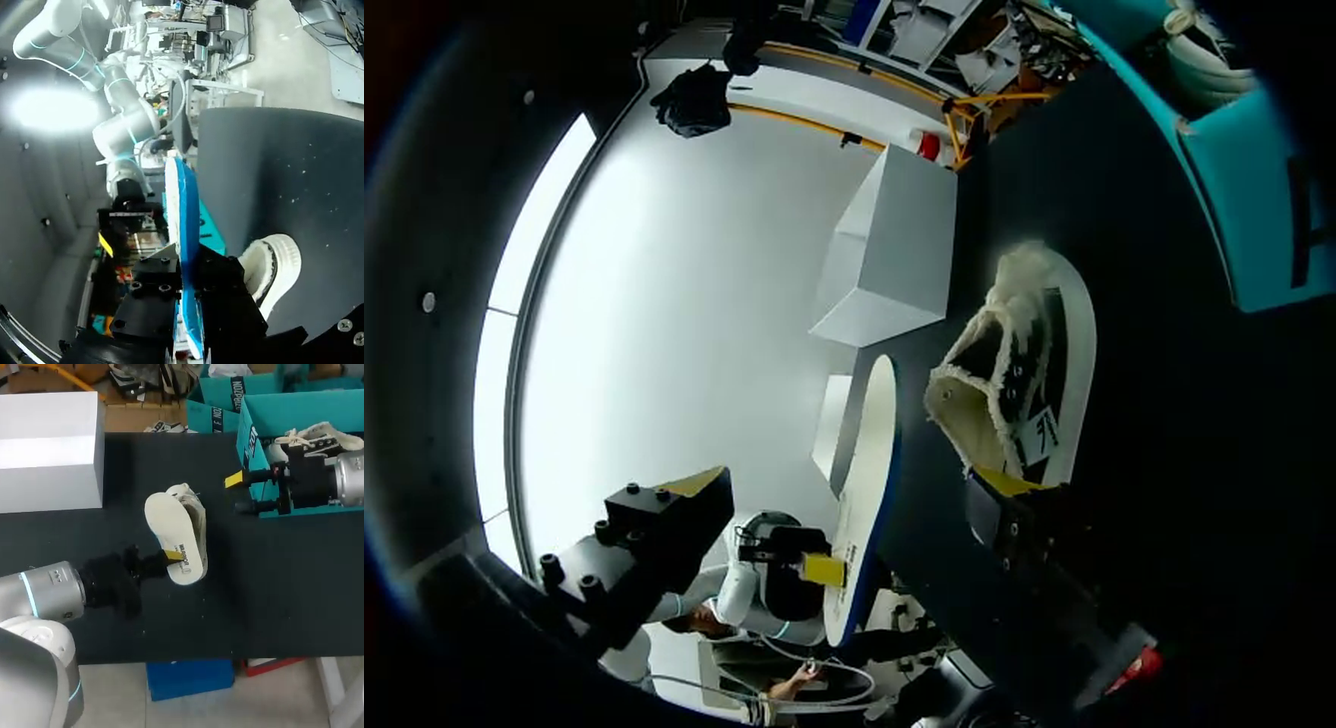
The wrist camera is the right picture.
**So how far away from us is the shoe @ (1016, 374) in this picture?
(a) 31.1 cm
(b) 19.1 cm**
(b)

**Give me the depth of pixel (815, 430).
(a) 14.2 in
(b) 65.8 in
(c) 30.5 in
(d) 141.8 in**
(b)

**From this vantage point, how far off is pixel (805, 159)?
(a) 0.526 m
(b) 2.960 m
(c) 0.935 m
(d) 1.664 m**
(d)

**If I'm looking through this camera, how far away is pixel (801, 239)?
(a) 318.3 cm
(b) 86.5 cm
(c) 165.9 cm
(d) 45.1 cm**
(c)

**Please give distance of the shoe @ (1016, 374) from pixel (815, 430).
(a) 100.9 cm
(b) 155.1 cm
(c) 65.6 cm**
(b)

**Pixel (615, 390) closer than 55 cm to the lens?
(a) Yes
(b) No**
(b)

